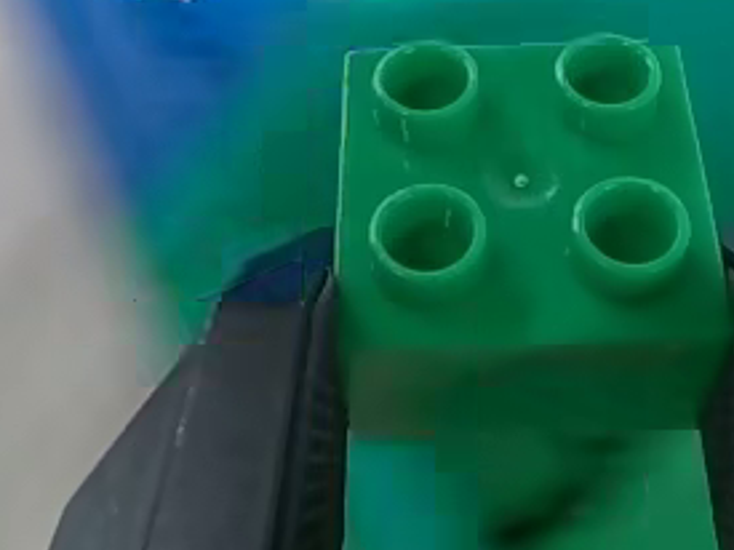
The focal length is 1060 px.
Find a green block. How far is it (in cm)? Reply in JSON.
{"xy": [527, 252], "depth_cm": 8.7}
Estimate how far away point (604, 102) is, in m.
0.098
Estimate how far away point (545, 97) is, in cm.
9.6
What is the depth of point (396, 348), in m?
0.082
